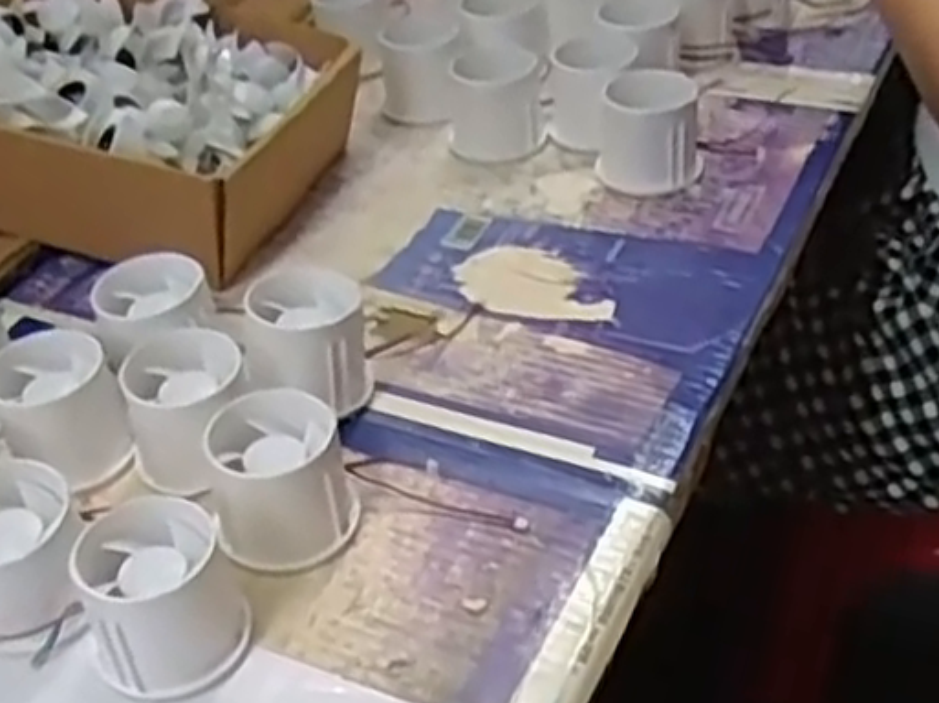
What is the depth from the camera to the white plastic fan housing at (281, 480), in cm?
48.1
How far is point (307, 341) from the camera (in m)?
0.522
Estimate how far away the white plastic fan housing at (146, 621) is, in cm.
44.5
